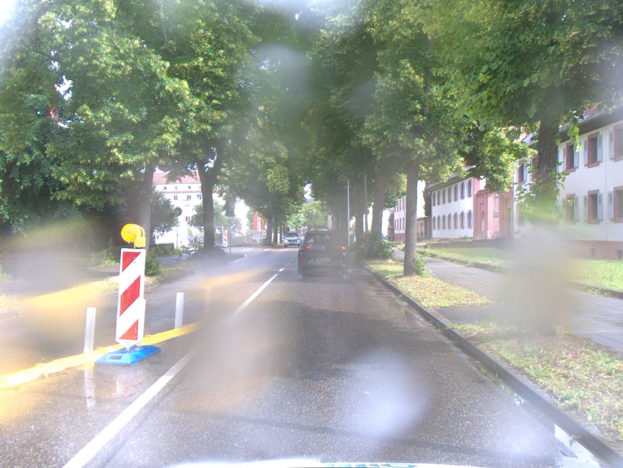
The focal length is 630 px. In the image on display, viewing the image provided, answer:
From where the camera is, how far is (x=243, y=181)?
67.2 meters

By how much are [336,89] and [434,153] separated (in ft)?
29.4

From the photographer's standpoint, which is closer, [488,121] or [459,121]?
[488,121]

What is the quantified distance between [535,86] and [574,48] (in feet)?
4.08

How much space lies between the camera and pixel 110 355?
740 cm

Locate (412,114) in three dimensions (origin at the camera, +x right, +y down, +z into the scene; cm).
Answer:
(299, -337, 1849)

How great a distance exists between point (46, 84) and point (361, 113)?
39.5 ft

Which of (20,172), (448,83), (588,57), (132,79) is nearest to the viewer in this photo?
(588,57)

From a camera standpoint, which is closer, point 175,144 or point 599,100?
point 599,100

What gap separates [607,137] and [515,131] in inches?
1096

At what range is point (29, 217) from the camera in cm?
2822

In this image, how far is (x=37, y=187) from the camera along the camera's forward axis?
28563 mm

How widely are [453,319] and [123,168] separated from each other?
39.6 ft

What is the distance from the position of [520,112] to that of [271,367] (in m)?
4.55

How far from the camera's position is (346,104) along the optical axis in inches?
1018

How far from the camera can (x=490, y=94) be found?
8.14 m

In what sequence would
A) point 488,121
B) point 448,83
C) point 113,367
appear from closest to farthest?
point 113,367 < point 488,121 < point 448,83

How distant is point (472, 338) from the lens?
8361mm

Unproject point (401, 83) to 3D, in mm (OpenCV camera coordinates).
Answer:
(2579, -4092, 17836)

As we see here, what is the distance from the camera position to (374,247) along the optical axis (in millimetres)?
29200

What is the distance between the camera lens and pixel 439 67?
30.7 ft

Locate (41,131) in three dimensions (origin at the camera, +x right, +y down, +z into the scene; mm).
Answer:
(-12039, -4348, 28503)

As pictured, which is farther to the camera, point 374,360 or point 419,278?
point 419,278
